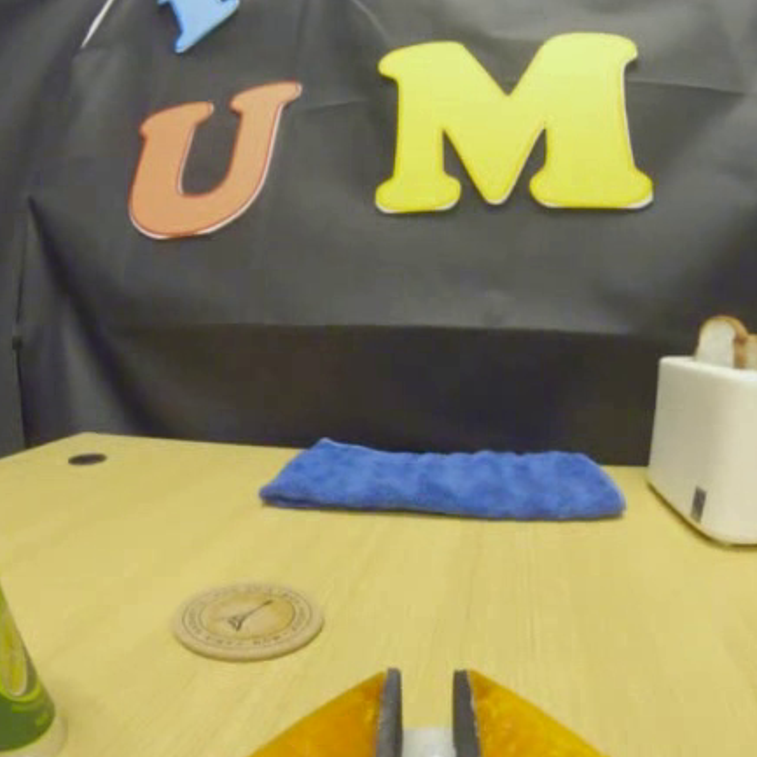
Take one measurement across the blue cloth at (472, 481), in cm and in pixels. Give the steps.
True span ≈ 35.5 cm
Edge pixels: (279, 472), (618, 489)
Apparent span = √((618 − 279)² + (489 − 472)²) = 339 px
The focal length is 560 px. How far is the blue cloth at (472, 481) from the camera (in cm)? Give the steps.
Depth = focal length × true span / apparent span = 560 × 35.5 / 339 = 58.6 cm
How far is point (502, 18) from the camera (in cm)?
57.8
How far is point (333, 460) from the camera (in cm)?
62.8
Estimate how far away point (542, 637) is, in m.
0.307
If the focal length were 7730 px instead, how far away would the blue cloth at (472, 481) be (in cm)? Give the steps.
Depth = focal length × true span / apparent span = 7730 × 35.5 / 339 = 809.5 cm
